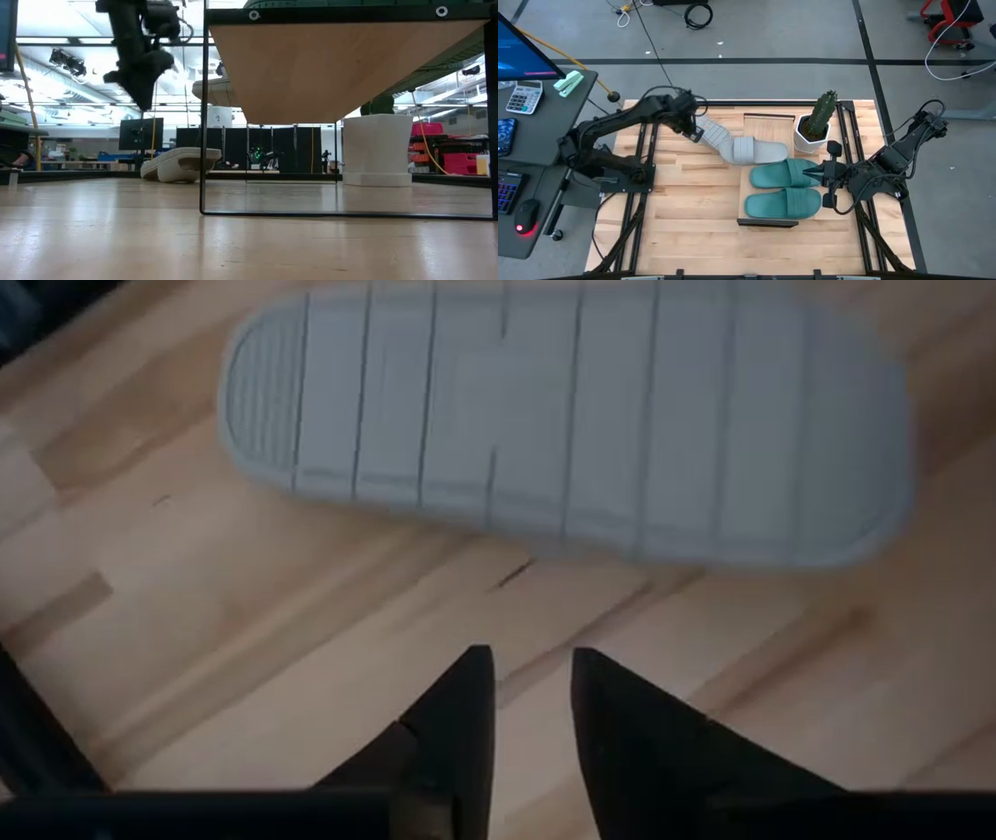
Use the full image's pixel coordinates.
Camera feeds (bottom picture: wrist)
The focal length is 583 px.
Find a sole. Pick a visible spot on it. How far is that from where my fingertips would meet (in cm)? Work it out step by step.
Where the fingertips would meet: pixel (533, 679), depth ≈ 11.0 cm
Sole: pixel (568, 420), depth ≈ 20.5 cm
Ahead = object depth - fingertip depth = 20.5 - 11.0 = 9.5 cm
Right of the fingertips ≈ 2.1 cm
Down from the fingertips ≈ -7.4 cm
Total distance = √(ahead² + right² + down²) = √(9.5² + 2.1² + (-7.4)²) = 12.2 cm
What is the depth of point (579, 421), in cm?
20.4
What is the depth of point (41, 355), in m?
0.256
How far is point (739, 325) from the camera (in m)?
0.197
